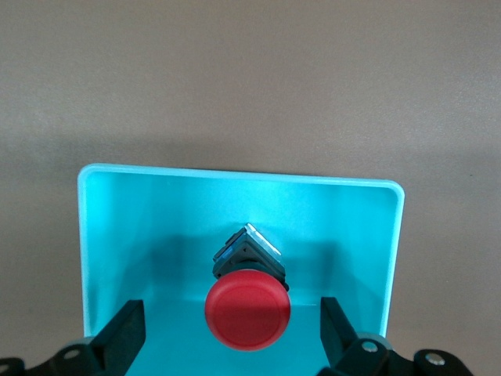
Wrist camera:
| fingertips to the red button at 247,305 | 3.5 centimeters |
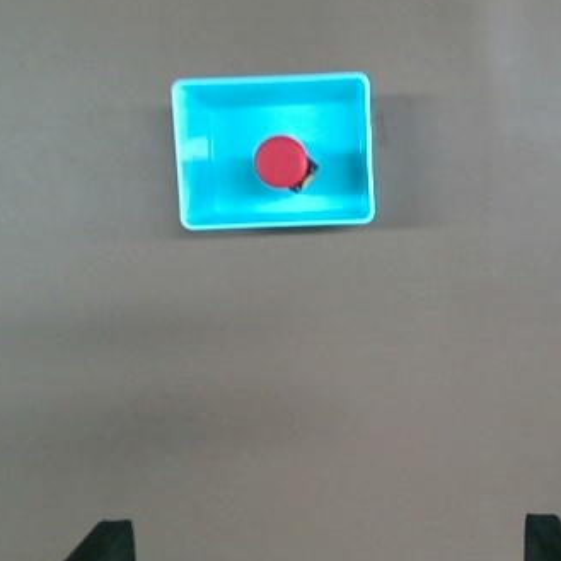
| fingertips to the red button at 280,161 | 35.0 centimeters |
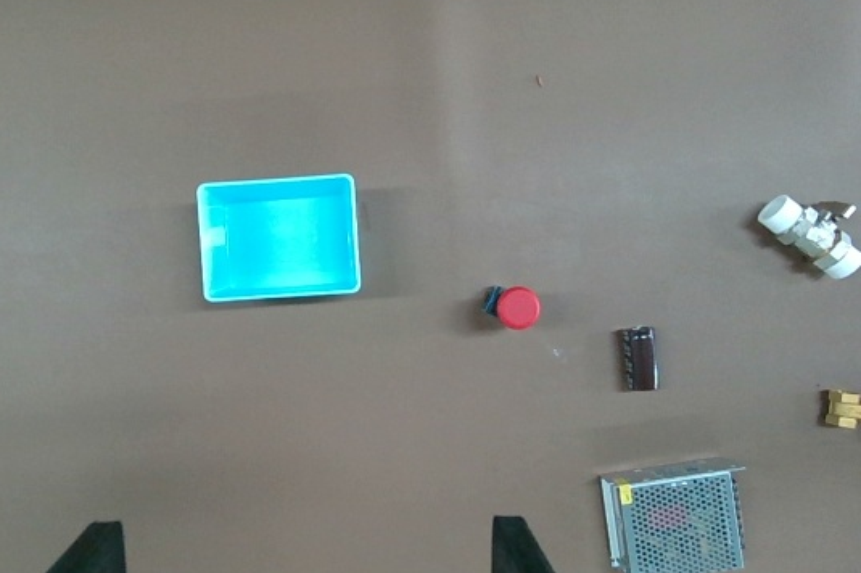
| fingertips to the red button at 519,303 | 42.9 centimeters |
